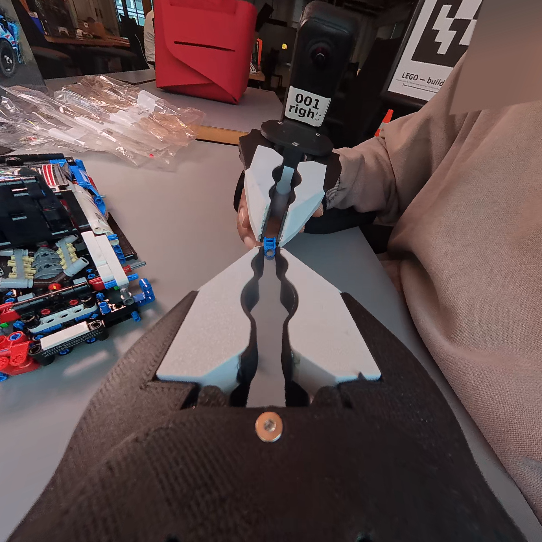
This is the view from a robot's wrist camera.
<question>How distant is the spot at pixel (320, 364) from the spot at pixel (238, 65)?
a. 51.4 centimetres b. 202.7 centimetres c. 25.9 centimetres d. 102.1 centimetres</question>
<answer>d</answer>
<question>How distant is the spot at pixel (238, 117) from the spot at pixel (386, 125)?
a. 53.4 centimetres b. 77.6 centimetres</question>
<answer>a</answer>
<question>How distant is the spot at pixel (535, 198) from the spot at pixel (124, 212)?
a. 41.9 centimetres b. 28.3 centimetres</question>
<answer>a</answer>
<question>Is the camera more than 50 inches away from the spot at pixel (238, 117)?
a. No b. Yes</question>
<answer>a</answer>
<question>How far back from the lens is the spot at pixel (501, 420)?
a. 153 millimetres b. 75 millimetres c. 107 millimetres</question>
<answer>a</answer>
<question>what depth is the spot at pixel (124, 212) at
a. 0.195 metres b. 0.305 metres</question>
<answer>b</answer>
